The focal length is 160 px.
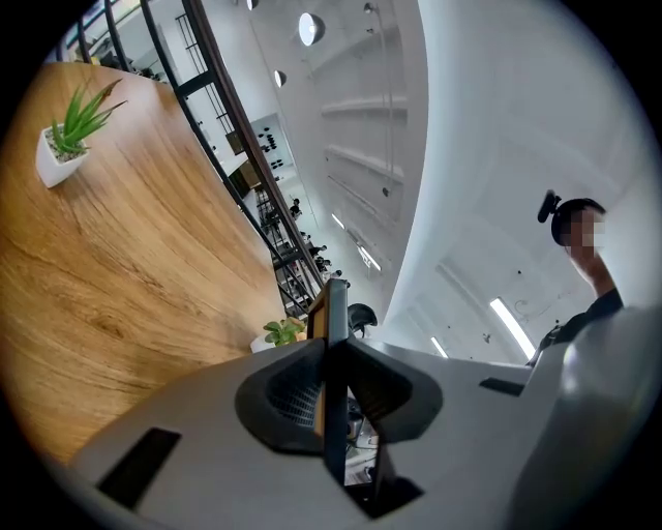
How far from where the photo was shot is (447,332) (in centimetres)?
353.1

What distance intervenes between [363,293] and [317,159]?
5.163 m

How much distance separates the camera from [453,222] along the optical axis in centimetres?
202.0

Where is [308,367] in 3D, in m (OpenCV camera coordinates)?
(-0.013, 0.061, 0.081)

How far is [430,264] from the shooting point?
2.883 metres

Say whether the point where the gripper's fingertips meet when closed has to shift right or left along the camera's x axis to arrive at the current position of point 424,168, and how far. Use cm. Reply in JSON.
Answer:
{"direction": "right", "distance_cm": 77.7}

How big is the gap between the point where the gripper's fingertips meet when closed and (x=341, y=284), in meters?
0.039

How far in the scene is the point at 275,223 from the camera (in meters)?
3.848

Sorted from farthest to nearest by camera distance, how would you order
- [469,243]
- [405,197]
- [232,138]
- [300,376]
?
[232,138] → [469,243] → [405,197] → [300,376]

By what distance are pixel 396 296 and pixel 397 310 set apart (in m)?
1.457

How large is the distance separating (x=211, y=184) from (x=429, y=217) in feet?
6.740

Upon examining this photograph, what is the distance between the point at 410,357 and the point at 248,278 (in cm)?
54.2

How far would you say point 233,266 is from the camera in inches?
16.96

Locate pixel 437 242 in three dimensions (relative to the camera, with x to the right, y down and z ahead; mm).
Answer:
(1760, -355, 2292)

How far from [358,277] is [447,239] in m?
3.432

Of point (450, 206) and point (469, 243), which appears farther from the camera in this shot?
point (469, 243)

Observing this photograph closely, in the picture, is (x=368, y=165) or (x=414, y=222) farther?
(x=368, y=165)

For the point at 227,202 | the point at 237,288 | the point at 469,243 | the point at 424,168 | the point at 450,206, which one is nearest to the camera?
the point at 237,288

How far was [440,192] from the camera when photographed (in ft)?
4.580

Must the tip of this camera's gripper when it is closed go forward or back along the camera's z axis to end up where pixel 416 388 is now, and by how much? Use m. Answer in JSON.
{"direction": "back", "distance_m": 0.065}

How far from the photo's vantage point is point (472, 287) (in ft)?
8.034

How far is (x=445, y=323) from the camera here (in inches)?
137.82

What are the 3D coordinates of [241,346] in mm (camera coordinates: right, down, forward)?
(-200, 184, 297)

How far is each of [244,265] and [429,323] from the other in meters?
5.262

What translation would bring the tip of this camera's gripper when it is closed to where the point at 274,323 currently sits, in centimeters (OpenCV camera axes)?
(-14.0, 8.6, 23.0)

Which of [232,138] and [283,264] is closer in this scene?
[283,264]

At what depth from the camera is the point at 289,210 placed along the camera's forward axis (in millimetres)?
967
